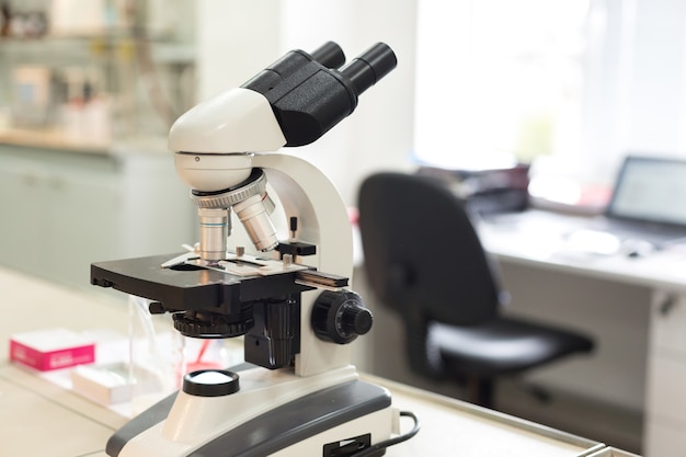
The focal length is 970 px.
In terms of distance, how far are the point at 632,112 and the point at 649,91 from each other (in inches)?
3.5

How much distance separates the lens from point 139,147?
12.4 ft

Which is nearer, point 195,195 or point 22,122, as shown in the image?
point 195,195

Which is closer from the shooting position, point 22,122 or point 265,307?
point 265,307

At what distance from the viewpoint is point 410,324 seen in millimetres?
2629

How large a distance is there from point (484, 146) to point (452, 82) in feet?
0.89

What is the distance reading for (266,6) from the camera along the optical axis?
3225 mm

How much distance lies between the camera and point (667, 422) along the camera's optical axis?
2436 millimetres

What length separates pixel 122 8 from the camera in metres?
4.18

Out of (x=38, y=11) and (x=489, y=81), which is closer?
(x=489, y=81)

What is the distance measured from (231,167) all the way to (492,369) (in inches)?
63.4

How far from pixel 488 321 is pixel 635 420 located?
80 centimetres

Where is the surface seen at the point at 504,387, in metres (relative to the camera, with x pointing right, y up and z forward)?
(0.57, -0.56, 3.38)

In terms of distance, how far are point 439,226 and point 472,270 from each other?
0.46ft

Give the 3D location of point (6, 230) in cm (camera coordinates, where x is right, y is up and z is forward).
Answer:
(-153, -1, 438)

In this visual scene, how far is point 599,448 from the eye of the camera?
1214 mm

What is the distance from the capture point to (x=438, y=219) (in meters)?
2.48

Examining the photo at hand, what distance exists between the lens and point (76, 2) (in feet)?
14.1

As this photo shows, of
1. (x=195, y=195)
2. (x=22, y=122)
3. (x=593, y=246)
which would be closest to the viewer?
(x=195, y=195)

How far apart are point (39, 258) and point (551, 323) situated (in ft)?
7.38

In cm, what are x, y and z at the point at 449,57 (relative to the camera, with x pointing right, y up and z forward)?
(40, 64, 362)

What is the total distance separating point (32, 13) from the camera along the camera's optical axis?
15.9 ft

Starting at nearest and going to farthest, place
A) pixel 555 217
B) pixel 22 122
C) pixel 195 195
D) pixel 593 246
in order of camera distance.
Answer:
pixel 195 195 → pixel 593 246 → pixel 555 217 → pixel 22 122
